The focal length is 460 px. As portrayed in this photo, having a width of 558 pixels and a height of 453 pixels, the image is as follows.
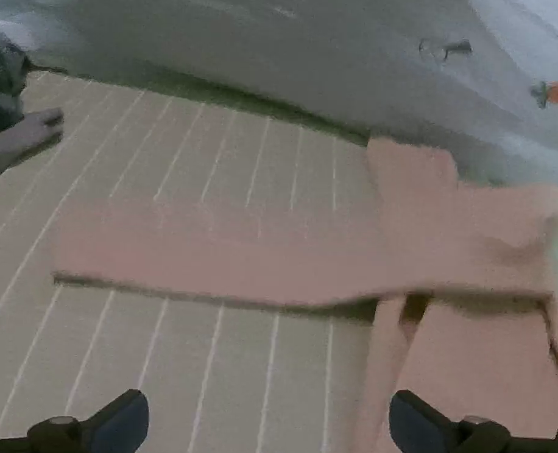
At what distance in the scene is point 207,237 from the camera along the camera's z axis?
348 millimetres

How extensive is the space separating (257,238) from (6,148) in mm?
249

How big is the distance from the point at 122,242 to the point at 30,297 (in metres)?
0.082

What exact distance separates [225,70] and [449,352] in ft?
1.218

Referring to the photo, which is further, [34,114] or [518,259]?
[34,114]

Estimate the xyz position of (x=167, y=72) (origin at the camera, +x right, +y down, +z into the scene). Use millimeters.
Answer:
(-131, -187, 512)

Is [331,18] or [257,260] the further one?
[331,18]

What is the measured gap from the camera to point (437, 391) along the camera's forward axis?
270 mm

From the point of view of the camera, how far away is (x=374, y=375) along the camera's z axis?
0.272 metres

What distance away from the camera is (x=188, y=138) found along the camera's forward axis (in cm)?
44.8

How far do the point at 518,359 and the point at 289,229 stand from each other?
0.212m

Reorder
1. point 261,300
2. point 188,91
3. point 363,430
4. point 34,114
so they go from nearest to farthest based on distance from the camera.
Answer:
1. point 363,430
2. point 261,300
3. point 34,114
4. point 188,91

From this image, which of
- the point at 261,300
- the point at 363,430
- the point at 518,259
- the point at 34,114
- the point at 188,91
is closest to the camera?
the point at 363,430

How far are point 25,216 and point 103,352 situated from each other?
0.149 m

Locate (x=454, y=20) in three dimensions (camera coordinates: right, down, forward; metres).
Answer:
(0.158, -0.192, 0.363)

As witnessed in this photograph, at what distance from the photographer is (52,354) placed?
248 millimetres

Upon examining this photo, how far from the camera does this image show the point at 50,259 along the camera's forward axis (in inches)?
11.93

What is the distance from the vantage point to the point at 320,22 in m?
0.407

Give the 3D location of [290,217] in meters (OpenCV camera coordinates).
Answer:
(0.010, -0.007, 0.383)

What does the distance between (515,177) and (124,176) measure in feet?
1.425

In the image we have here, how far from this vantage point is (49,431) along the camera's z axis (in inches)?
3.27

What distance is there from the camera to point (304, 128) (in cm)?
50.3

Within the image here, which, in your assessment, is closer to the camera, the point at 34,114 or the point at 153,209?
the point at 153,209
